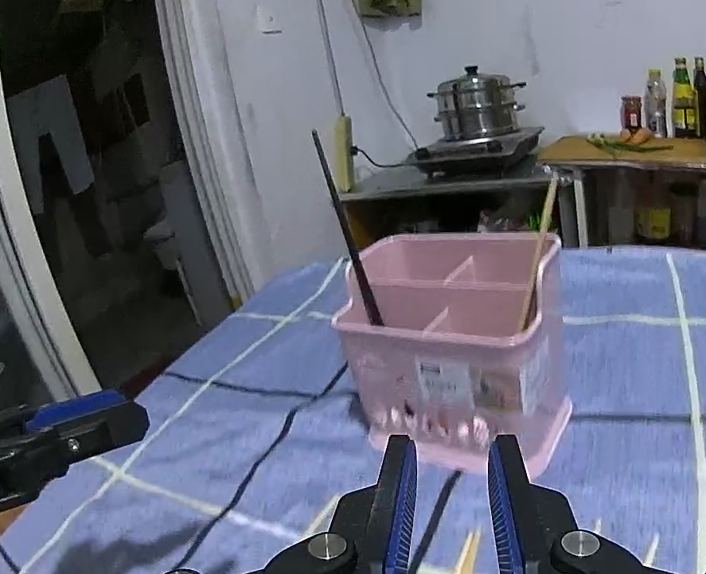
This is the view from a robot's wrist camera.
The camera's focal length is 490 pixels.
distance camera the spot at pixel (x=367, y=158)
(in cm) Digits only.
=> 163.3
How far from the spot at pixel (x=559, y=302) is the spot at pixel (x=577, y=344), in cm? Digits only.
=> 13.7
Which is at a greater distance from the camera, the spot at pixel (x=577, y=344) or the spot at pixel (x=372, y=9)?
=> spot at pixel (x=372, y=9)
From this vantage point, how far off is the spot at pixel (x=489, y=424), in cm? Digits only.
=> 29.6
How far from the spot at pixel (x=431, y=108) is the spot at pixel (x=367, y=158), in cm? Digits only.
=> 34.7
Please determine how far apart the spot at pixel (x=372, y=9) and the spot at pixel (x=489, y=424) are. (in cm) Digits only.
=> 169.6
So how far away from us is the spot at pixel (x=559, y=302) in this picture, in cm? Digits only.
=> 31.0
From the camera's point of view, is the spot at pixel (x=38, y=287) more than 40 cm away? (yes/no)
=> yes
